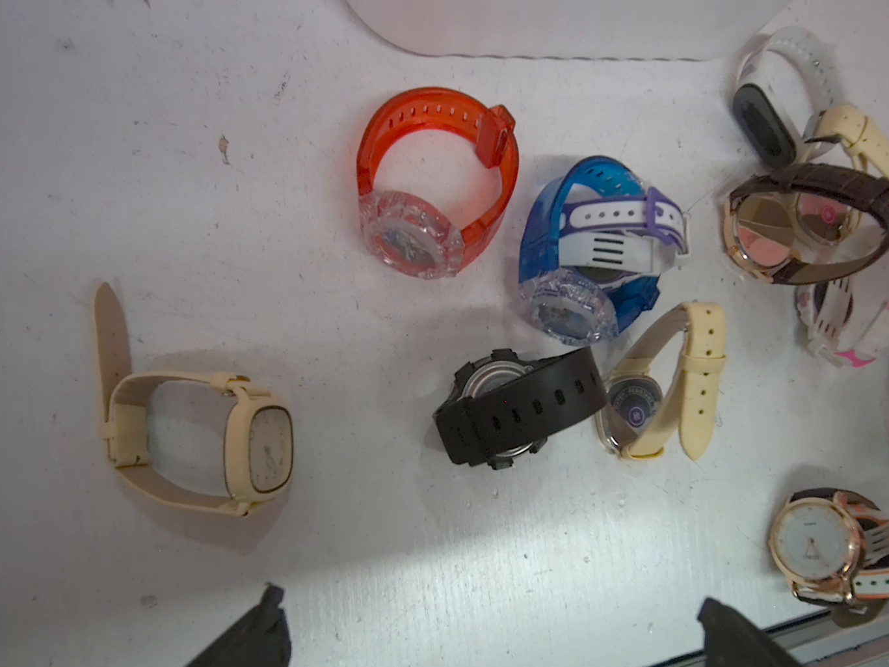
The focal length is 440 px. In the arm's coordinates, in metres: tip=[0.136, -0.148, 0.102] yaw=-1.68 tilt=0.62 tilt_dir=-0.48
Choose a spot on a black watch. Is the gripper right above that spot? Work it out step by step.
Black watch: pixel (517, 405)
Spot straight below the gripper: (431, 534)
Error right in the picture ≈ 0.020 m
Error up in the picture ≈ 0.048 m
Picture right, in the arm's axes = (cos(yaw), sin(yaw)) = (cos(-1.68), sin(-1.68)) = (-0.109, -0.994)
Picture up, in the arm's axes = (-sin(yaw), cos(yaw)) = (0.994, -0.109)
Move = error right × picture right + error up × picture up = 0.020 × (-0.109, -0.994) + 0.048 × (0.994, -0.109) = (0.046, -0.025) m
Target = tip + move = (0.136, -0.148) + (0.046, -0.025) = (0.182, -0.173) m
Length of the move = √(0.046² + (-0.025)²) = 0.052 m
Lined up (within 0.02 m)? 0.052 ≥ 0.02, so no
